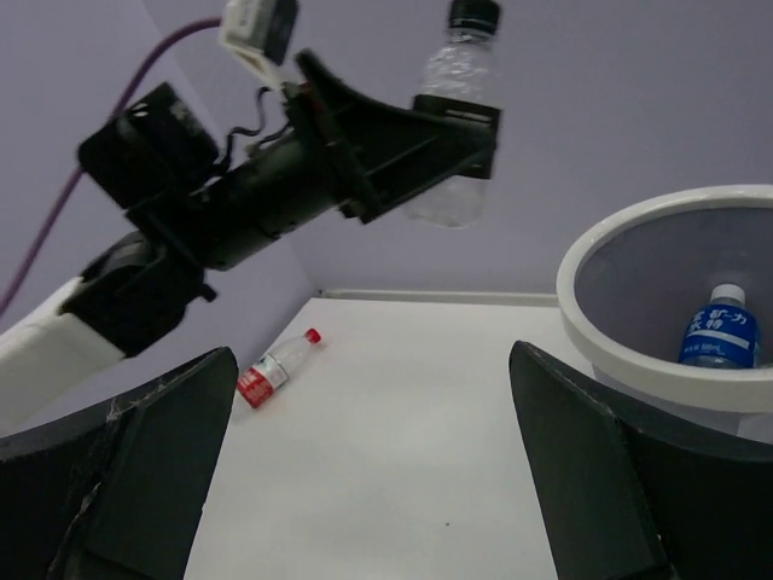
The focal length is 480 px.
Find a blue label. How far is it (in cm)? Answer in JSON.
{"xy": [722, 331], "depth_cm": 44.0}
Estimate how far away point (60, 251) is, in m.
0.744
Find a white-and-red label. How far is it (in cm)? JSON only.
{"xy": [259, 383], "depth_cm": 87.6}
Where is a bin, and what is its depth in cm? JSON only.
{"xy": [637, 277], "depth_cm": 49.8}
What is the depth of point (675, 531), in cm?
6.4
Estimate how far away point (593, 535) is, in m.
0.090
